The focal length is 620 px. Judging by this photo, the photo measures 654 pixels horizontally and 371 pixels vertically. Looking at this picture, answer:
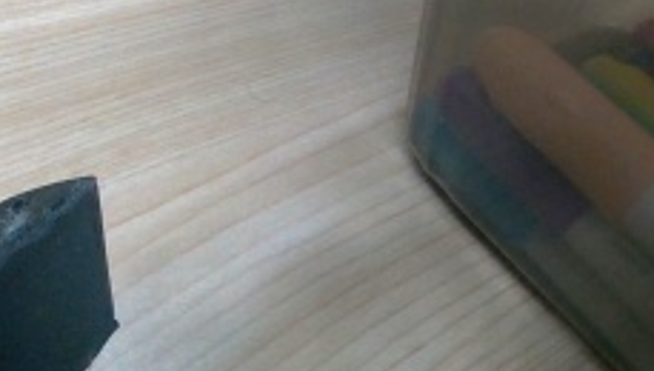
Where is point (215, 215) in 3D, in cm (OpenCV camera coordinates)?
(-2.8, 0.7, 15.7)

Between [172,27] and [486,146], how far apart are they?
0.112 m

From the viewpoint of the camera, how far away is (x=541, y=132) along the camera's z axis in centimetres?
12.7

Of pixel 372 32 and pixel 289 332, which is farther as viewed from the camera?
pixel 372 32

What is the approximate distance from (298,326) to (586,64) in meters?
0.081

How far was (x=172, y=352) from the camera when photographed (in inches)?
5.20

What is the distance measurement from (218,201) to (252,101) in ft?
0.124

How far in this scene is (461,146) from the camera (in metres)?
0.150

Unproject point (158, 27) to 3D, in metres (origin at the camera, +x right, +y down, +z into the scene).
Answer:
(-0.053, -0.050, 0.199)

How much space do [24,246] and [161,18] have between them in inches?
5.72

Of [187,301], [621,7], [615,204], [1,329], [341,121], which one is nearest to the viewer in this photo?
[1,329]

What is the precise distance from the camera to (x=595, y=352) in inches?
5.68

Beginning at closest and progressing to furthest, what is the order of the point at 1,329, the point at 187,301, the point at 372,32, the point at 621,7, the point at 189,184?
the point at 1,329 → the point at 621,7 → the point at 187,301 → the point at 189,184 → the point at 372,32

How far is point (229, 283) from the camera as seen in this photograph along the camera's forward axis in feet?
0.475

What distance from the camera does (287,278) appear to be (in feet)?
0.485

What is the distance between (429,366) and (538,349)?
2.7 cm

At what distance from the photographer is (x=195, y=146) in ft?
0.557

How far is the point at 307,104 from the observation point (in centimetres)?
18.5

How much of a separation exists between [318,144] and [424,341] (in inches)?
2.51

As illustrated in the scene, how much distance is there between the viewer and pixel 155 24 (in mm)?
199

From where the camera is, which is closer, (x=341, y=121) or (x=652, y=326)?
(x=652, y=326)

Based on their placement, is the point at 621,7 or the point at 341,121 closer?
the point at 621,7

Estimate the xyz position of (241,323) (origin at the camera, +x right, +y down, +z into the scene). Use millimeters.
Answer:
(-19, 31, 138)
